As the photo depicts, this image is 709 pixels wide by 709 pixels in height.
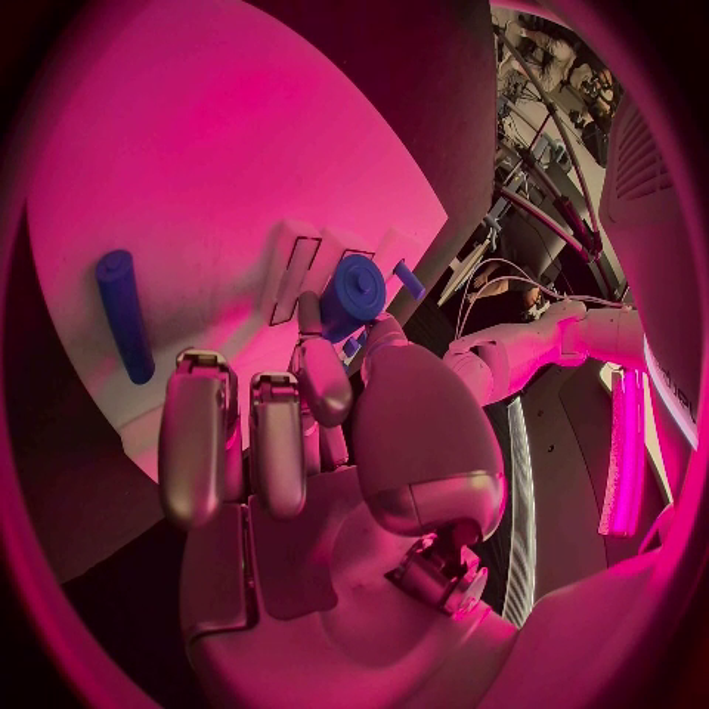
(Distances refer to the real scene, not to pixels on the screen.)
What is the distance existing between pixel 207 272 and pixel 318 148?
0.072 meters

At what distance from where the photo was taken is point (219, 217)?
0.217 ft

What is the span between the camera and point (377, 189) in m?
0.125

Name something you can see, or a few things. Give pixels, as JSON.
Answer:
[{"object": "short blue cylinder", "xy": [355, 296]}, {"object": "long blue rod", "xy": [123, 313]}]

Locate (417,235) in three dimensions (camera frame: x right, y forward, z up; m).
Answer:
(0.088, 0.233, 0.123)

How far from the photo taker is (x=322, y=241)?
0.109 meters

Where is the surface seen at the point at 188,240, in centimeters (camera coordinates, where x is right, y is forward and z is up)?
(-6.6, 6.1, 3.8)

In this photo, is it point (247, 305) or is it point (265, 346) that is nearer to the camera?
point (247, 305)

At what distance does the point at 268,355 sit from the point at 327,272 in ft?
0.289

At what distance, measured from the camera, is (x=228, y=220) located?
70mm

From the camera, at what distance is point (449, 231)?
0.333m

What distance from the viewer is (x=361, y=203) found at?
0.124 m

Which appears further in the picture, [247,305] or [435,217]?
[435,217]

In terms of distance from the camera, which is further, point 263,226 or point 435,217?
point 435,217

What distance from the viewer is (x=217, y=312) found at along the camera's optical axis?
0.323ft

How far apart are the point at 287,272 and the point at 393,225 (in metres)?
0.121

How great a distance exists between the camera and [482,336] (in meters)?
0.311
